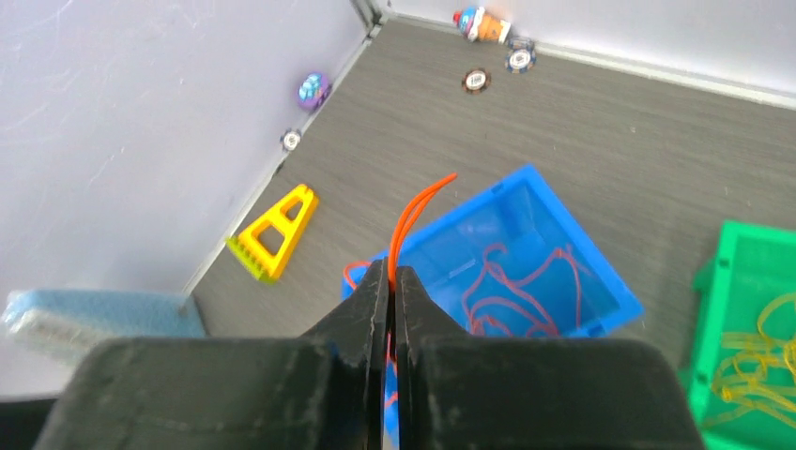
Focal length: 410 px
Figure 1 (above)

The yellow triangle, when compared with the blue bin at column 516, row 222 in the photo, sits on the left.
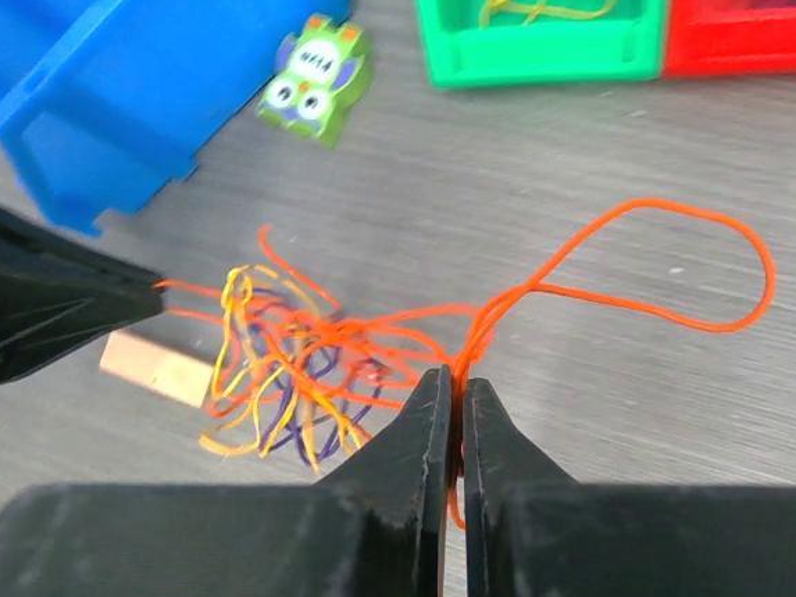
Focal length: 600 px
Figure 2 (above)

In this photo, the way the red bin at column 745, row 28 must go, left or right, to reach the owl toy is left.
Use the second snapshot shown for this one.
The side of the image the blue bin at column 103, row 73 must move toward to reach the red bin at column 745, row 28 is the right.
